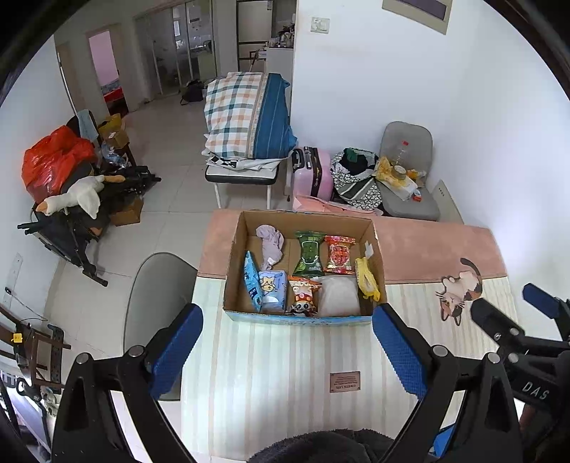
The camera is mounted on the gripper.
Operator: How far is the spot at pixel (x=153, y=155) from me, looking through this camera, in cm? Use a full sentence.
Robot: The spot at pixel (x=153, y=155) appears at a camera distance of 203.5 cm.
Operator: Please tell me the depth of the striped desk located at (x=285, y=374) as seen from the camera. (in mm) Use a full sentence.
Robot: Looking through the camera, the striped desk located at (x=285, y=374) is about 425 mm away.
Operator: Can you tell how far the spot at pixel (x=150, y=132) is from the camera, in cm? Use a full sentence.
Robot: Looking through the camera, the spot at pixel (x=150, y=132) is about 237.6 cm away.
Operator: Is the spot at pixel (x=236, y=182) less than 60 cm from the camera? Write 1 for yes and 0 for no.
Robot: 0
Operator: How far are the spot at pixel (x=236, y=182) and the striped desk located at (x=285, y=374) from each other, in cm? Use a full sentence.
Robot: The straight-line distance between the spot at pixel (x=236, y=182) and the striped desk located at (x=285, y=374) is 105.8 cm.
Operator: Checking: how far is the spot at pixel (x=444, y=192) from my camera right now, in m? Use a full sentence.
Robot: The estimated depth of the spot at pixel (x=444, y=192) from the camera is 1.073 m.
